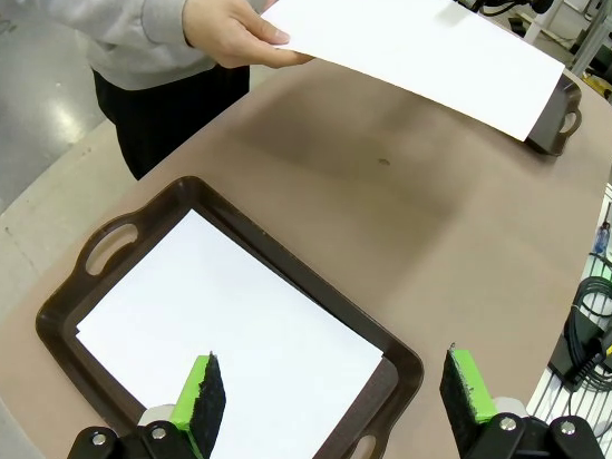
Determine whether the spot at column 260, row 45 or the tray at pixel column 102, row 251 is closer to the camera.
The spot at column 260, row 45 sits closer.

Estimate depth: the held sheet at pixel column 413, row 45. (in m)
Maybe 0.379m.

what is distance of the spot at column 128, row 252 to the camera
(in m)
About 0.473m from the camera.

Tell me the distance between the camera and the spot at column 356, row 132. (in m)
I'd estimate 0.601m.

